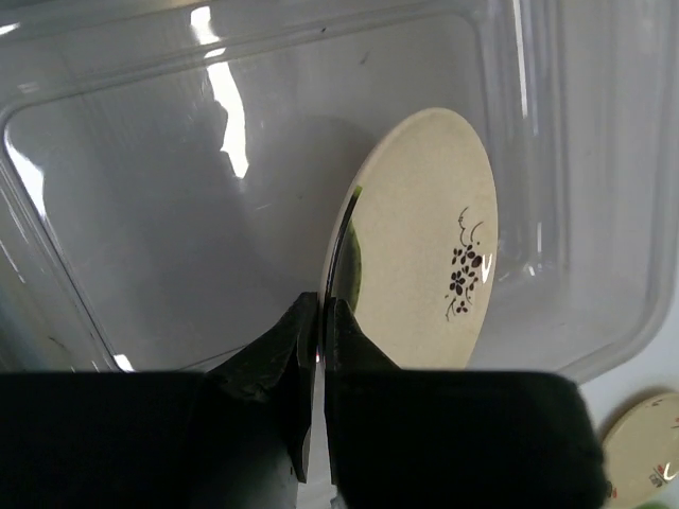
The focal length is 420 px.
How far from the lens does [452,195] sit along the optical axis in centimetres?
17.6

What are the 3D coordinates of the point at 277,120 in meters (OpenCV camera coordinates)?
(-0.037, -0.082, 0.248)

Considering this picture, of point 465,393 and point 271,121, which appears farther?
point 271,121

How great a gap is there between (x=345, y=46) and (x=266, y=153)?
79mm

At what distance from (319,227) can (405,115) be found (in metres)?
0.093

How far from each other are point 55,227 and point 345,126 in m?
0.177

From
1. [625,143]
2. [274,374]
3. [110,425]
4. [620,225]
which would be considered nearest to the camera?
[110,425]

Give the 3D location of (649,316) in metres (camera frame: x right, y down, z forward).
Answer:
(0.208, 0.039, 0.276)

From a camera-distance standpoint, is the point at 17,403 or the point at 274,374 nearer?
the point at 17,403

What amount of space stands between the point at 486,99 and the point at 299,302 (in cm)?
23.0

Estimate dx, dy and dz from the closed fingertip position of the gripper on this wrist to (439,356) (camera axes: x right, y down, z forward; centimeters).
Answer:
(5.3, 2.9, 4.4)

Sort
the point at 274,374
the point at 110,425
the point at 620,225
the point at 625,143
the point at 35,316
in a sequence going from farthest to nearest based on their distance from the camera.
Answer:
the point at 620,225 > the point at 625,143 > the point at 35,316 > the point at 274,374 > the point at 110,425

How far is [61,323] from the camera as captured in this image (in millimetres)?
243

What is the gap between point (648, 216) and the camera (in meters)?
0.375

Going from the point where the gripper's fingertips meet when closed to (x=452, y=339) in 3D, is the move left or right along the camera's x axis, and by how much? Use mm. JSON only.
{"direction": "right", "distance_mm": 59}

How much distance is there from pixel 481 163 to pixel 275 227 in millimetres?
135

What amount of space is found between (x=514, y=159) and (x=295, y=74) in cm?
17.3

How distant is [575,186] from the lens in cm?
33.7

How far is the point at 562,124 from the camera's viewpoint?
1.034 ft

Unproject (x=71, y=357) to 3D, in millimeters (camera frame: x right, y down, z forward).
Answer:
(-162, 60, 249)

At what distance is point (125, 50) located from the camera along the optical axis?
0.214m

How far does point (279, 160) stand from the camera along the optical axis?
0.255 meters

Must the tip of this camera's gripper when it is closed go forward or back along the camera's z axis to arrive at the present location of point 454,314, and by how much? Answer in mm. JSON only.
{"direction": "forward", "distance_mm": 42}

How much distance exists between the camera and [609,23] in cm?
30.3

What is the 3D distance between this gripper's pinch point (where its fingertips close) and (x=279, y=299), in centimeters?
13.7

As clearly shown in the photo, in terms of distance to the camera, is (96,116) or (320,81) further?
(320,81)

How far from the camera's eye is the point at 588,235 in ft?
1.174
